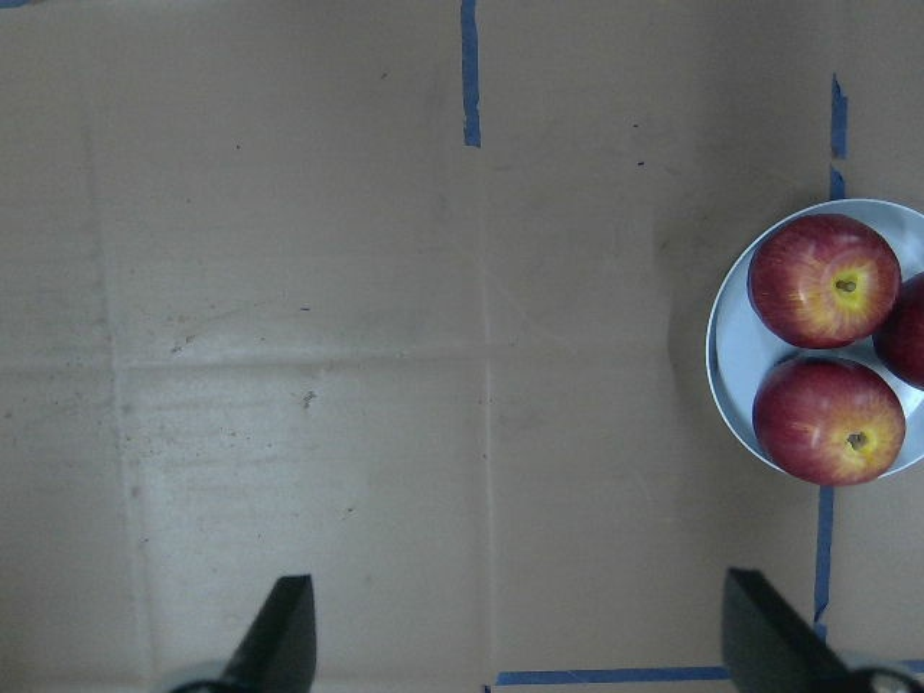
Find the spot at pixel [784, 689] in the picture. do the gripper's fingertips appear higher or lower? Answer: higher
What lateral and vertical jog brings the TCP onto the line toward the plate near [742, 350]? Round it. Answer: right 17 centimeters, up 3 centimeters
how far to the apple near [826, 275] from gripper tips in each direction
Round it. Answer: right 19 centimeters, up 8 centimeters, forward 22 centimeters
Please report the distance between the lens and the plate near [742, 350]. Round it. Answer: 44 centimeters
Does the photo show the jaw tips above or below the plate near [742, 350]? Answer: below
